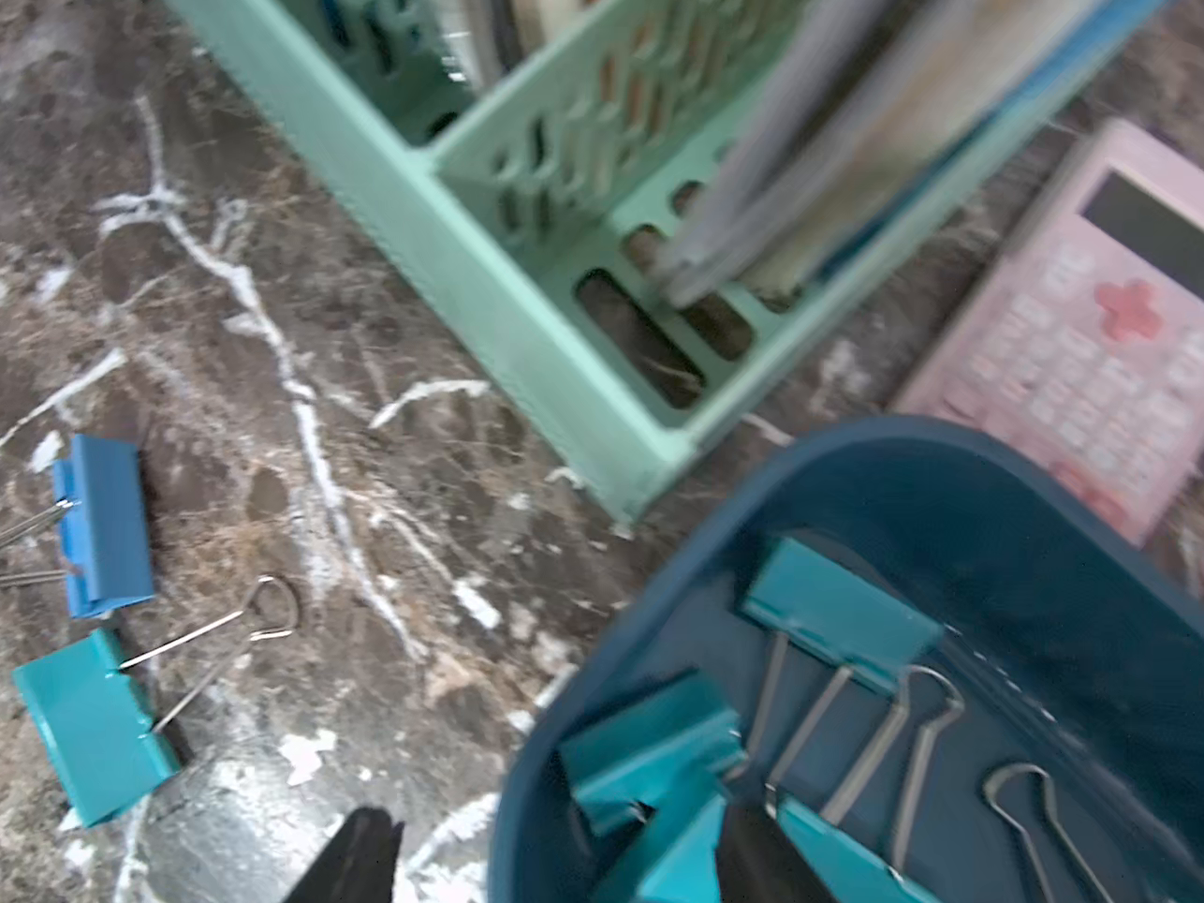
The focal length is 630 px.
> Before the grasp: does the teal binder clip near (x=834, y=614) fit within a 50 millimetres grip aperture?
yes
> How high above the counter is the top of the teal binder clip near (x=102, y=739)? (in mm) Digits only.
18
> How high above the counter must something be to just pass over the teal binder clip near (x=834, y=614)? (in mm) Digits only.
18
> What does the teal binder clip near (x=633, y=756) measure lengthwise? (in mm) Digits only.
50
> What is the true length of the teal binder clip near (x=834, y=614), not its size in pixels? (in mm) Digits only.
52
